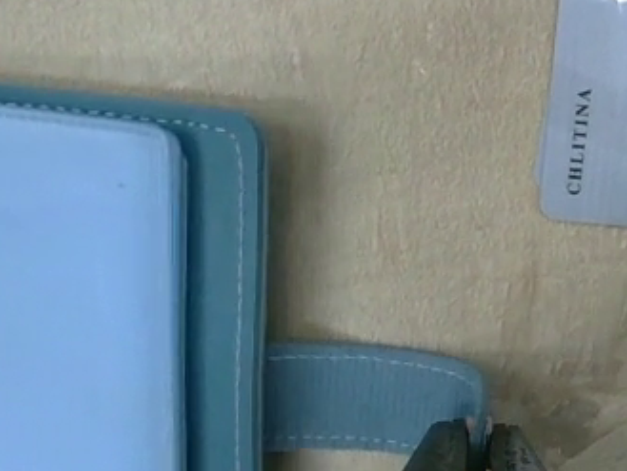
Where along the depth axis is pixel x=471, y=306, counting from the camera? Measure in millimeters. Use a full sentence.
Answer:
Pixel x=471, y=306 sits 149 mm from the camera.
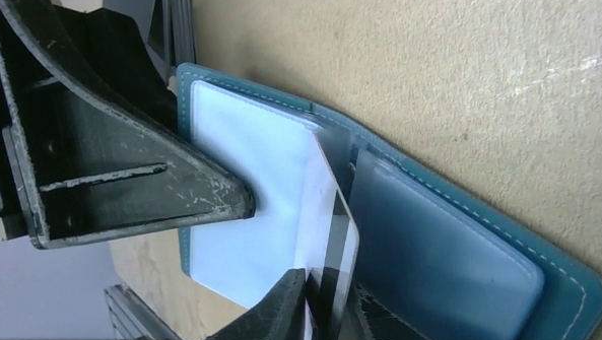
Where along the depth axis is pixel x=99, y=29, counting from the camera? Measure in millimeters. Use a full sentence.
Answer:
Pixel x=99, y=29 sits 207 mm from the camera.
